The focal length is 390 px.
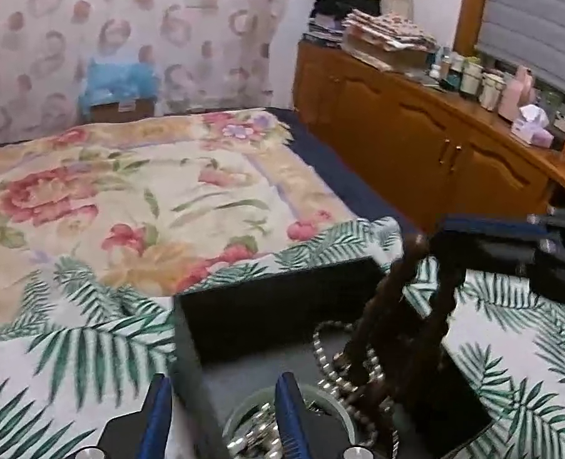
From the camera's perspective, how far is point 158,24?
1.634m

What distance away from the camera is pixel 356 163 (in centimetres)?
182.8

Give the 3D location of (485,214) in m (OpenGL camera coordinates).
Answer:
(0.722, 0.075, -1.237)

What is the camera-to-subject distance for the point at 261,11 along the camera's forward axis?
5.882ft

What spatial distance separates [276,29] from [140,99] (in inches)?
33.13

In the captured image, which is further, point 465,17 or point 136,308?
point 465,17

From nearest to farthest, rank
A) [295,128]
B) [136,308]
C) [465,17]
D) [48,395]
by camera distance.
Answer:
[48,395] → [136,308] → [295,128] → [465,17]

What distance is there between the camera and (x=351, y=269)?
0.231m

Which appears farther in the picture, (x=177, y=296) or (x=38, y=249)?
(x=38, y=249)

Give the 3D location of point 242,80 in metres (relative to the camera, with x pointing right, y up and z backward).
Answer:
(-0.191, 0.809, -1.966)

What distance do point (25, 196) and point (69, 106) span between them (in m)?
1.050

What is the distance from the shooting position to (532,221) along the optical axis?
0.500 ft

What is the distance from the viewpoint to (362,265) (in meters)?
0.234

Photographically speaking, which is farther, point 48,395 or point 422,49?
point 422,49

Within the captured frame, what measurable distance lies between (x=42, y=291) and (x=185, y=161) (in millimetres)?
604

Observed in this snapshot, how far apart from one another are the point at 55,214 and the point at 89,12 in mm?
1258

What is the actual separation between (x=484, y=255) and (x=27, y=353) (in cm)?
25.2

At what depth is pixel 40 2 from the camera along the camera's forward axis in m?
1.272

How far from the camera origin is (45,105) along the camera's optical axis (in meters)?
1.556

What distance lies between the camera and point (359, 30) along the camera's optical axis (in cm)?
158.8

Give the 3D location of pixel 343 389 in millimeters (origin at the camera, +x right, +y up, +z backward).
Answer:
(38, -92, -212)

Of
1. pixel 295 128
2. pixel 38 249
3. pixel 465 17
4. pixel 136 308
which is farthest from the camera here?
pixel 465 17

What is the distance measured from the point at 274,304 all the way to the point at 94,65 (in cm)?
184.7
